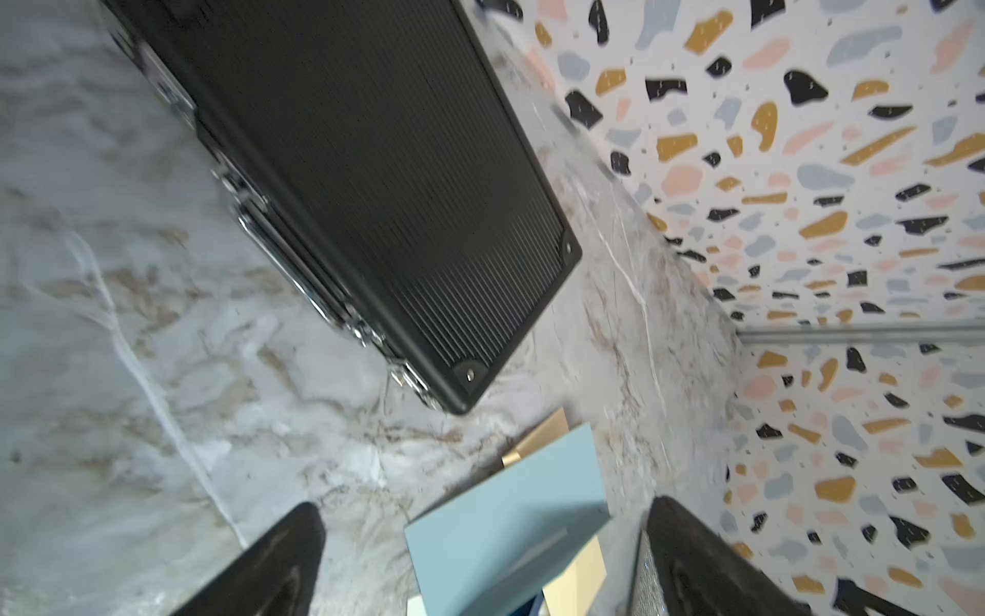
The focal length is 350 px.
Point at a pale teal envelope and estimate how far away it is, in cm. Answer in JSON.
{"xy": [500, 540], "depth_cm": 34.8}
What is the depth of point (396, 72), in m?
0.229
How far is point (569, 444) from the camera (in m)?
0.381
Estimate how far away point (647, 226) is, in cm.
54.5
